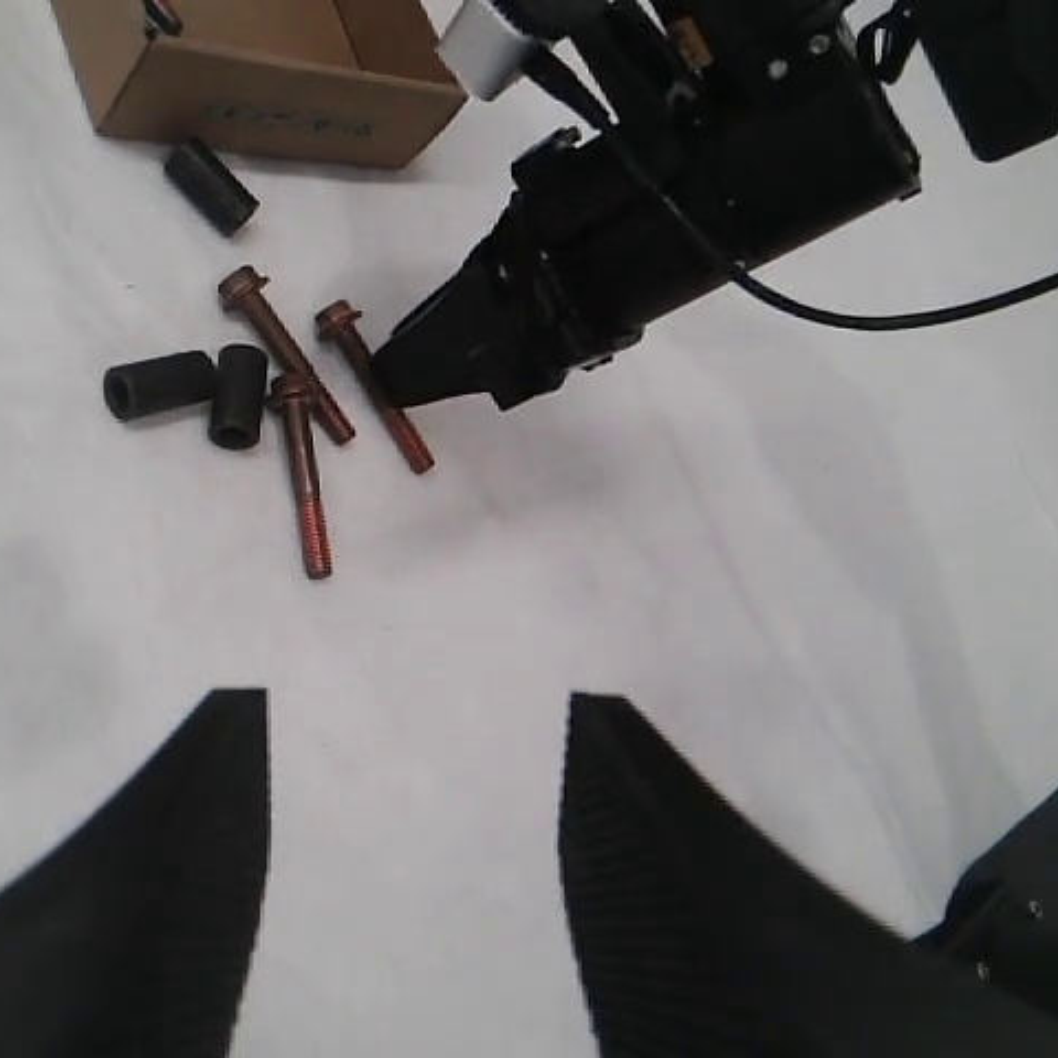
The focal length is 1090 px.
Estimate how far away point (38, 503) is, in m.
0.33
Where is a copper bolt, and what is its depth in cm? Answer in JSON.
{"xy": [241, 292], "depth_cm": 39.0}
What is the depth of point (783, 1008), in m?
0.06
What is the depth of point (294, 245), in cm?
43.5
